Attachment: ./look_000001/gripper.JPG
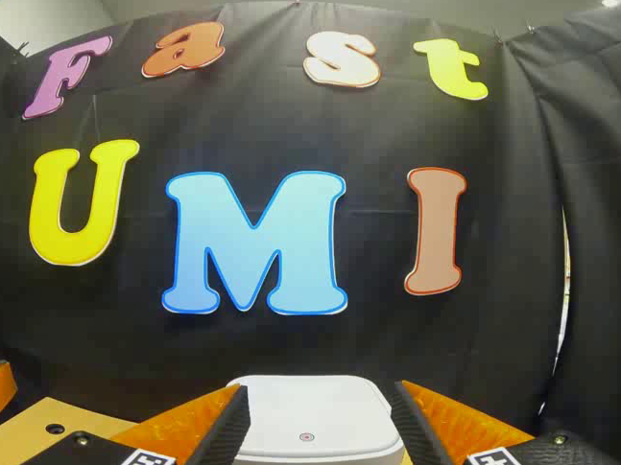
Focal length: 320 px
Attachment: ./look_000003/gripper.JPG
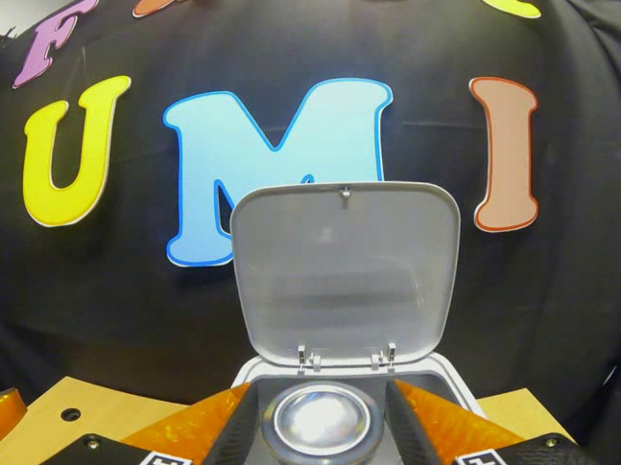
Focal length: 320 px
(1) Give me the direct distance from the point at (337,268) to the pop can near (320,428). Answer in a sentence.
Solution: Going straight from the point at (337,268) to the pop can near (320,428) covers 6.4 inches.
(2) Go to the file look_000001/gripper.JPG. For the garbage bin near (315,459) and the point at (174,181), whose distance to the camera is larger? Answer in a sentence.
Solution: Of the garbage bin near (315,459) and the point at (174,181), the camera is farther from the point at (174,181).
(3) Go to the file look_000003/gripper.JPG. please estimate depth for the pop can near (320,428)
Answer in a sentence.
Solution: The range from the camera to the pop can near (320,428) is 3.9 inches.
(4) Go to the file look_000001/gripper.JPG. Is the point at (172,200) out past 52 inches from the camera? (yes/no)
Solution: no
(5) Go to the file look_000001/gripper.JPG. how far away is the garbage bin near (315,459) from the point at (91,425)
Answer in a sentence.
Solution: The point at (91,425) and the garbage bin near (315,459) are 25.6 inches apart.
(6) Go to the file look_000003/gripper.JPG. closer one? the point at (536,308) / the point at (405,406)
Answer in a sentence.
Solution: In the comparison between the point at (536,308) and the point at (405,406), the closer to the camera is the point at (405,406).
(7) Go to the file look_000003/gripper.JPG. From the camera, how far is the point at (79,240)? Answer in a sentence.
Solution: From where the picture was taken, the point at (79,240) is about 17.1 inches away.
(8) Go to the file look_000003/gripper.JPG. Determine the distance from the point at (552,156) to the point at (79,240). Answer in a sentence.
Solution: The segment joining the point at (552,156) and the point at (79,240) has a length of 33.7 inches.
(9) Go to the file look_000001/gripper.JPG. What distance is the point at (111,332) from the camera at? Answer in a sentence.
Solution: The point at (111,332) is at a depth of 19.7 inches.
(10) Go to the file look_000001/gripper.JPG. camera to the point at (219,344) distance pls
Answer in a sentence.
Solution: The point at (219,344) has a depth from the camera of 20.9 inches.
